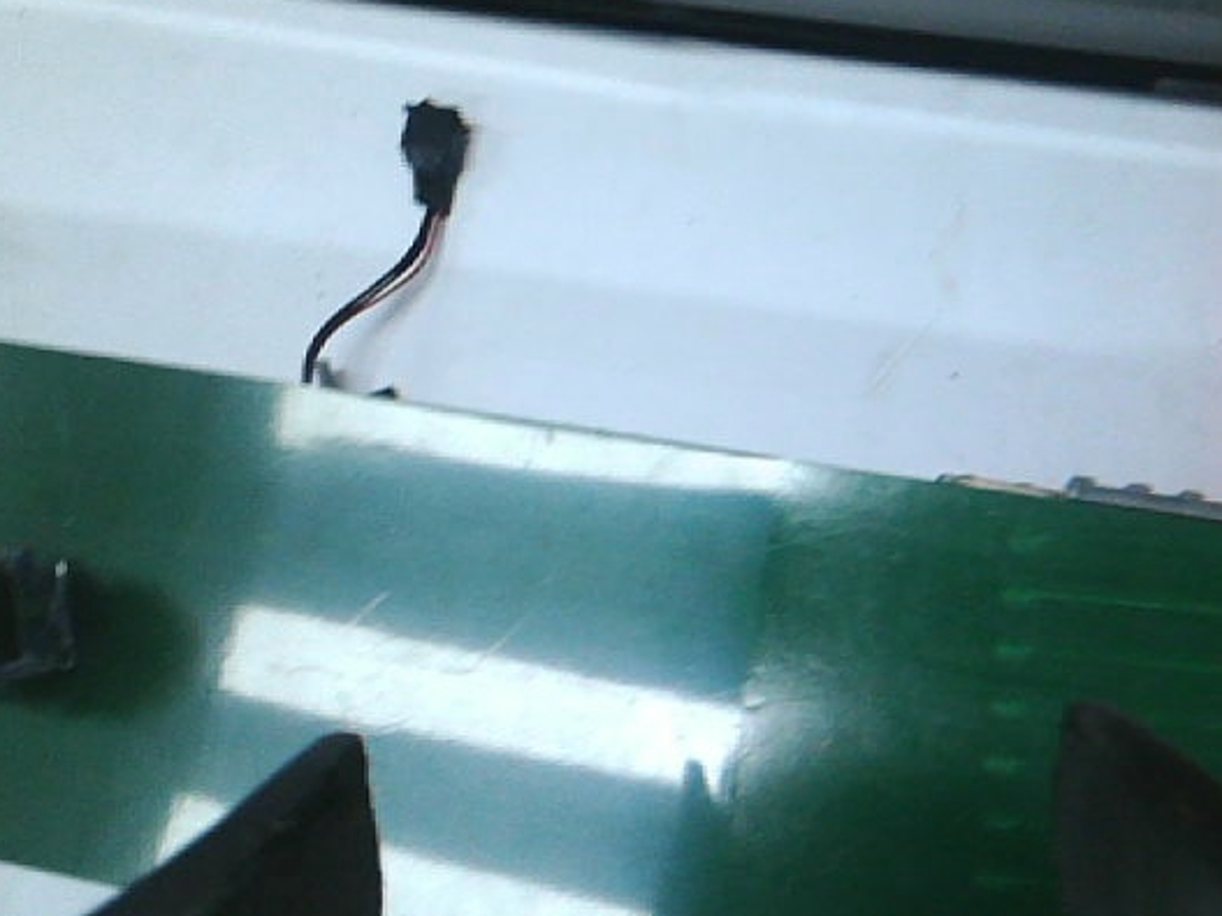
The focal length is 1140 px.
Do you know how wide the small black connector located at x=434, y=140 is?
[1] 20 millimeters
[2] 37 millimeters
1
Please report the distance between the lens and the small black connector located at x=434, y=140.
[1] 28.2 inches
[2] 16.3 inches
2
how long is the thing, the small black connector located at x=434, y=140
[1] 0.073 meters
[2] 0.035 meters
2
